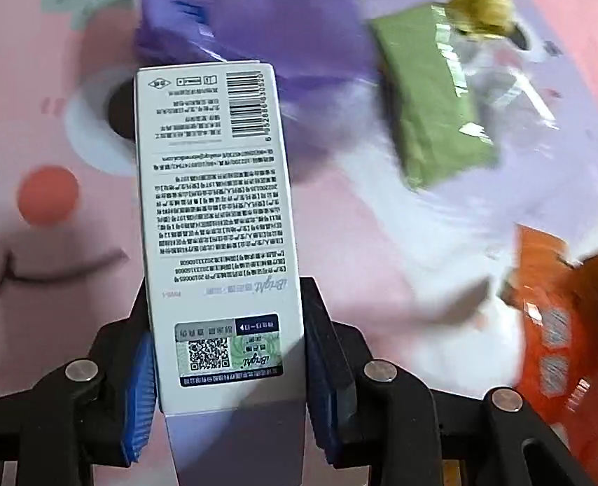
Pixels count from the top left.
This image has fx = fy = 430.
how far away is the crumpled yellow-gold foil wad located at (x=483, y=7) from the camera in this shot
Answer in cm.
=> 27.9cm
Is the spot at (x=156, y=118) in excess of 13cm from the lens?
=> no
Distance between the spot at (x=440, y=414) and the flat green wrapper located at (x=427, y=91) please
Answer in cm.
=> 21.4cm
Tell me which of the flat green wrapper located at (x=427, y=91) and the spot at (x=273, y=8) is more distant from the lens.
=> the flat green wrapper located at (x=427, y=91)
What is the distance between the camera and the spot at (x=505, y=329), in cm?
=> 25.0cm
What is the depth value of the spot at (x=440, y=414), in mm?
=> 77mm
